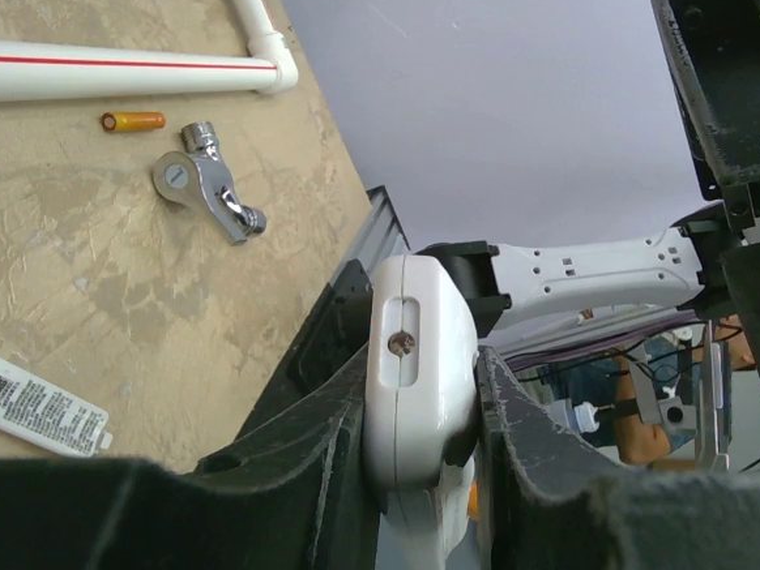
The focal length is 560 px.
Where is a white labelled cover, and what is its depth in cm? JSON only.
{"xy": [29, 403], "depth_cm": 21.7}
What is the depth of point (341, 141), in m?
0.664
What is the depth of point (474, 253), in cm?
46.3
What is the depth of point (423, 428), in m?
0.095
